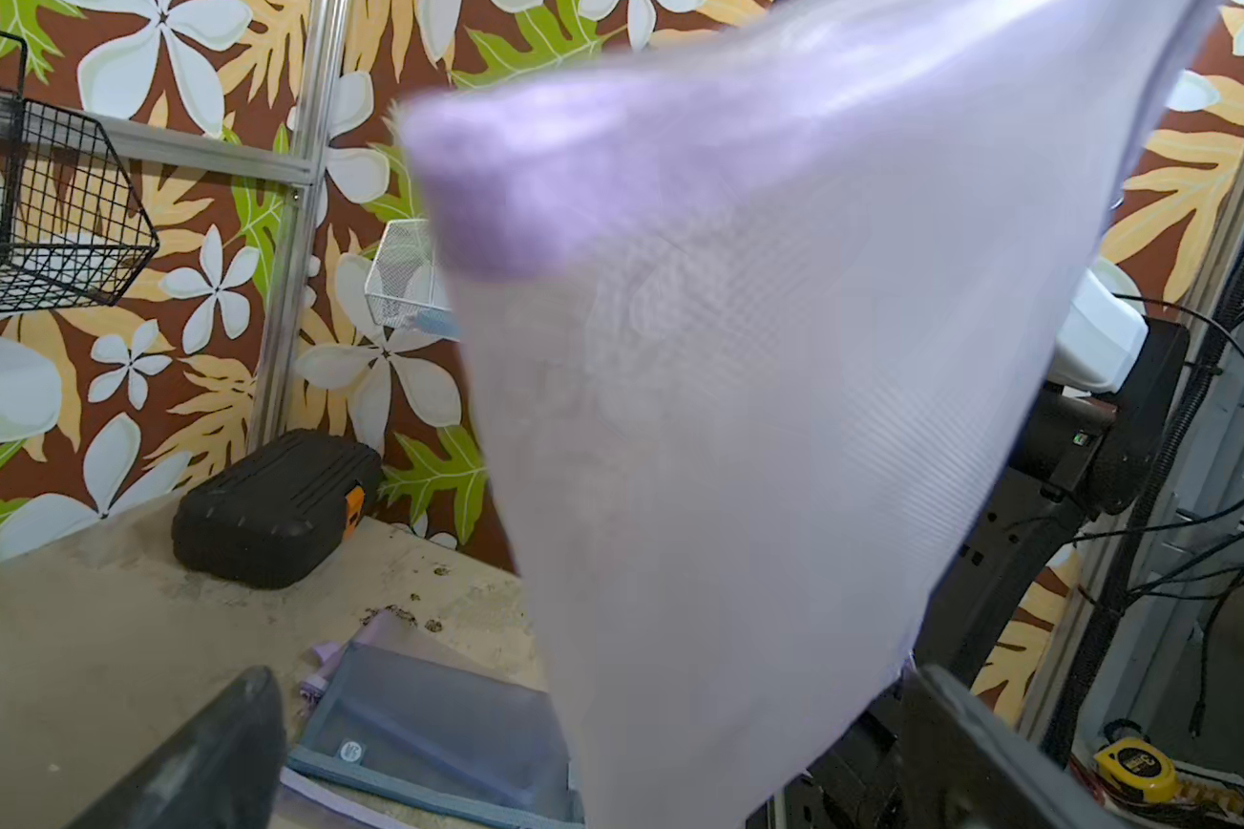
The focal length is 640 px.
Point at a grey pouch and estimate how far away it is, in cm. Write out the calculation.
Pixel: (440, 738)
Opposite edges: (432, 810), (472, 672)
Apparent size = sqrt((472 - 432)^2 + (810 - 672)^2) = 144 px
Physical size ≈ 12.6 cm
Depth = focal length * physical size / apparent size = 640 * 12.6 / 144 = 56.0 cm
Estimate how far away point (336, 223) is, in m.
0.881
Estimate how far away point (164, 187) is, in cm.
68.2
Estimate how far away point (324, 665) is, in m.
0.578
